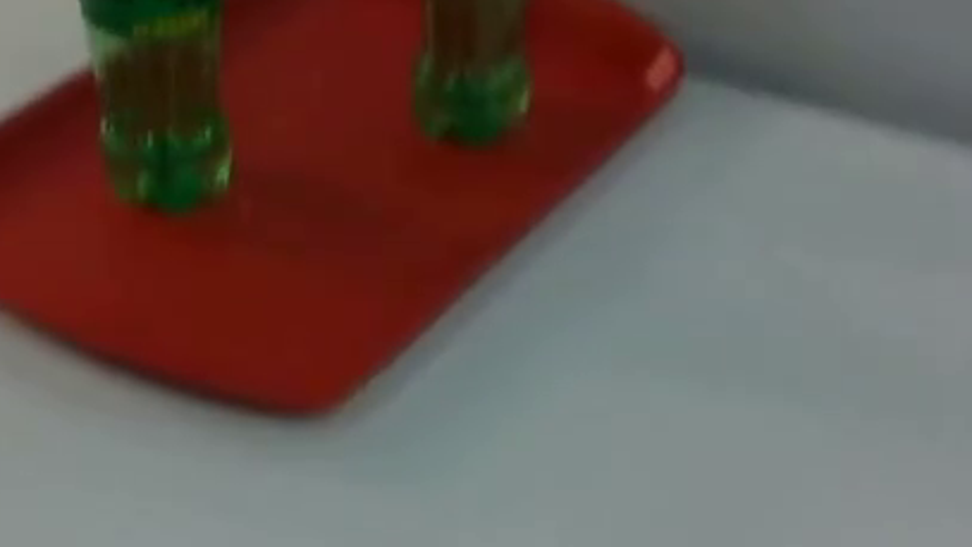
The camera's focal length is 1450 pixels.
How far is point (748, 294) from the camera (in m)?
0.640
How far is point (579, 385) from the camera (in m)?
0.598
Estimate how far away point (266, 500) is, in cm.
55.5
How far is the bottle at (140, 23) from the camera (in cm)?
62.0
